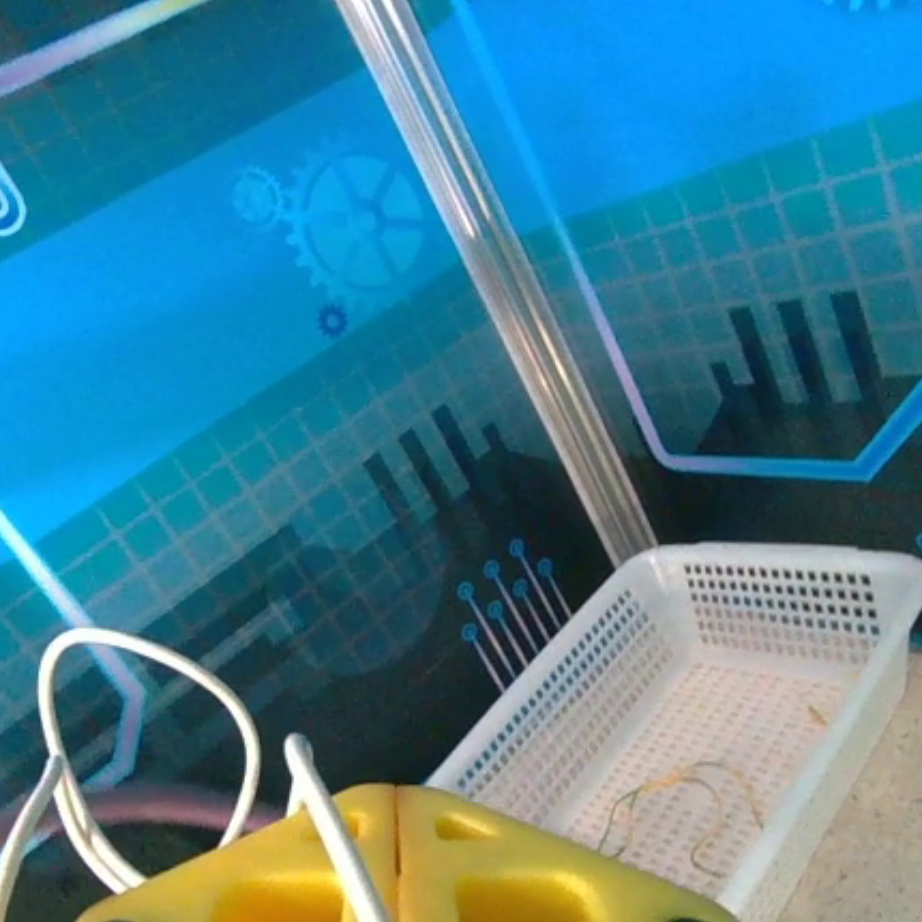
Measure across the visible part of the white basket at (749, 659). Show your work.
Actual size ≈ 24.9 cm
Edge pixels: (569, 622), (863, 762)
Apparent size = √((863 - 569)² + (762 - 622)²) = 326 px
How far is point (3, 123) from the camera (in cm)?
62.0
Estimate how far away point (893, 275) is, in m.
0.534
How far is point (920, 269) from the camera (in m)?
0.517
